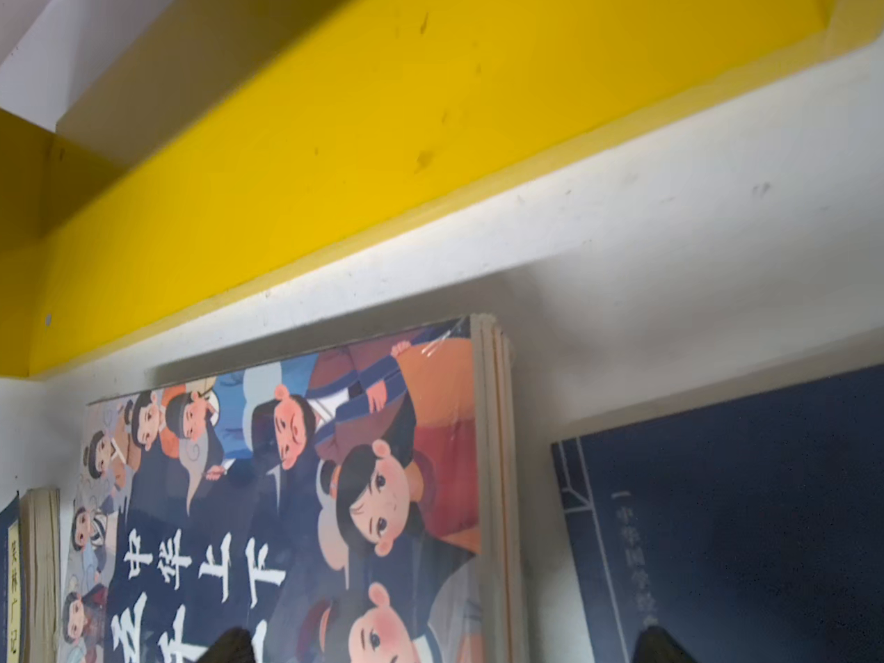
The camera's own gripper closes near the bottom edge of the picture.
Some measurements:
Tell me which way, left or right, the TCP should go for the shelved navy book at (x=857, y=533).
right

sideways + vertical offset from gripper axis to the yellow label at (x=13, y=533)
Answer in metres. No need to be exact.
0.30m to the left; 0.15m down

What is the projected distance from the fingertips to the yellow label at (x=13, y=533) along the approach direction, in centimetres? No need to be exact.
20cm

